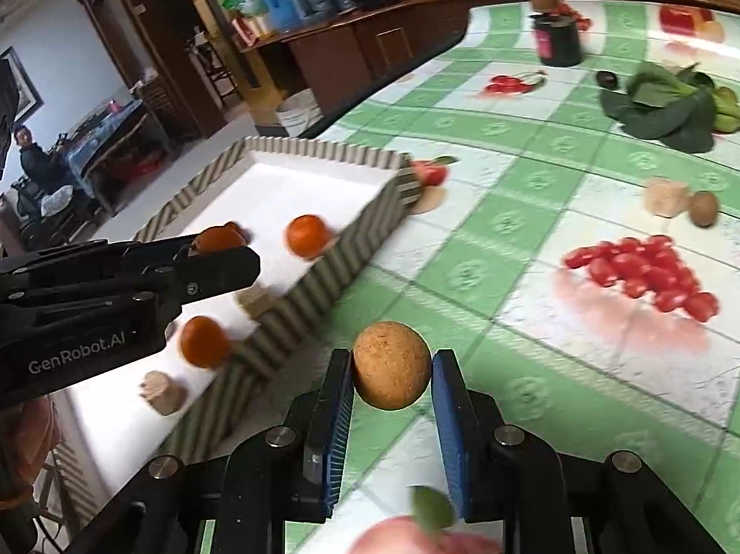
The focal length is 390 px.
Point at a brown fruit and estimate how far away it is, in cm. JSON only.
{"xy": [390, 352], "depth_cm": 11.3}
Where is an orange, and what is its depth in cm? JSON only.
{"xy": [205, 344], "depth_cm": 22.4}
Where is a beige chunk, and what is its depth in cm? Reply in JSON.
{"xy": [667, 199], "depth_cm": 19.2}
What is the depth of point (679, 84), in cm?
23.8
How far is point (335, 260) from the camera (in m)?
0.236
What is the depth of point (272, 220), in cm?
32.9
